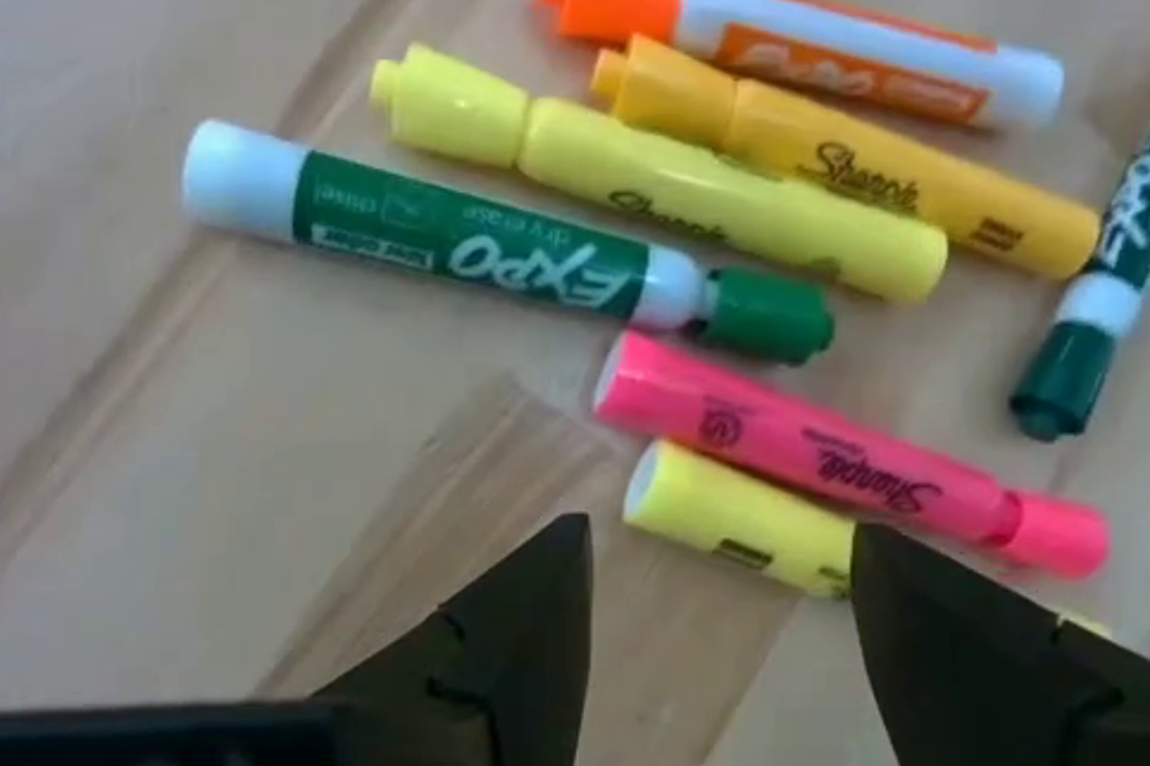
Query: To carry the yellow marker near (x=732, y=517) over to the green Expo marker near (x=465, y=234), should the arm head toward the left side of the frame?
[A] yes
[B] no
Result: [A] yes
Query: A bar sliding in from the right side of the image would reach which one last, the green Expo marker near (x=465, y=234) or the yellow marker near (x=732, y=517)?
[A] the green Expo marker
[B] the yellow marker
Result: [A] the green Expo marker
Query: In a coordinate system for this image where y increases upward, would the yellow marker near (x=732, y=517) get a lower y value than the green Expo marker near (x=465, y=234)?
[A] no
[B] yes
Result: [B] yes
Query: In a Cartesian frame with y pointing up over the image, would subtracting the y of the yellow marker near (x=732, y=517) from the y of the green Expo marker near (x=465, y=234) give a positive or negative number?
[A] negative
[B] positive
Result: [B] positive
